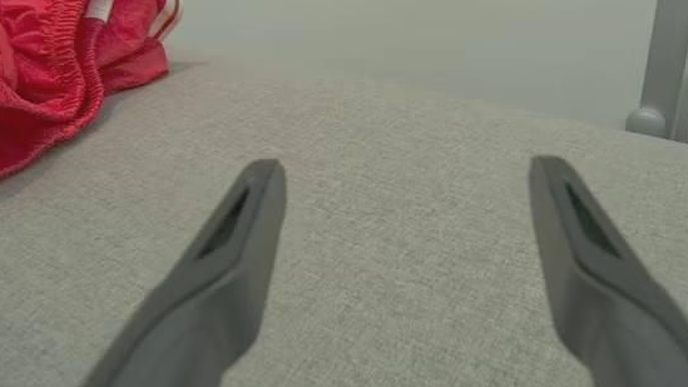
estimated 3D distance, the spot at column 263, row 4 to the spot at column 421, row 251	65.8 centimetres.
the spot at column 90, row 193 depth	32.8 centimetres.
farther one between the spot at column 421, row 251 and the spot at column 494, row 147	The spot at column 494, row 147.
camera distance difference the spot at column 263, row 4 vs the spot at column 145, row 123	44.9 centimetres.
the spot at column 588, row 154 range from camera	33.1 centimetres.
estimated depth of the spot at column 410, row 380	21.4 centimetres.
